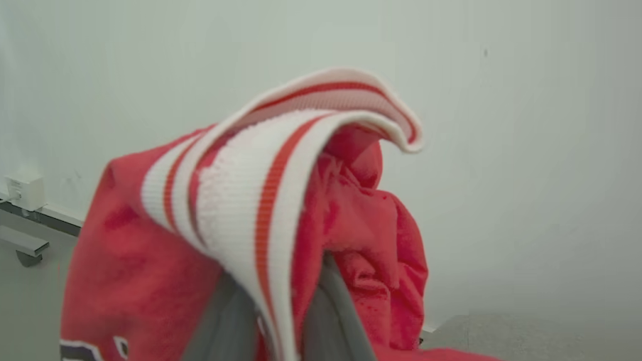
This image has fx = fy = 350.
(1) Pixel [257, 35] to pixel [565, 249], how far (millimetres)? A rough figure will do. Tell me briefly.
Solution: Straight line: 612 mm.
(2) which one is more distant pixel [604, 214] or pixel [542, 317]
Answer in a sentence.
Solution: Pixel [542, 317], it's more distant.
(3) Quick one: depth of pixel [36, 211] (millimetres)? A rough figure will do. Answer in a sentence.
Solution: That's 871 mm.
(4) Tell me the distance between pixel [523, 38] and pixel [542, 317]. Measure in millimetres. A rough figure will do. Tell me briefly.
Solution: roughly 471 mm
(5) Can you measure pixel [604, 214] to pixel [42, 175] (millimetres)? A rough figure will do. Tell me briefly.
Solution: Just about 1206 mm.
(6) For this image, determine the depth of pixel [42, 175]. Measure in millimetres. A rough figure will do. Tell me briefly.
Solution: Roughly 853 mm from the viewpoint.
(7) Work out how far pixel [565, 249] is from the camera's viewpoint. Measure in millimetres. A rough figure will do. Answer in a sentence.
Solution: It's about 584 mm away.
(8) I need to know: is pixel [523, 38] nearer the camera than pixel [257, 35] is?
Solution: yes
